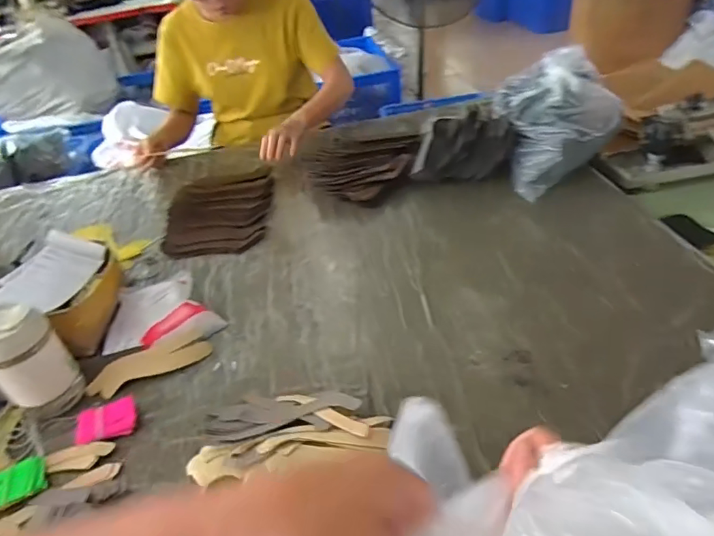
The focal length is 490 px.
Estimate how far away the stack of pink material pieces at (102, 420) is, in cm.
63.5
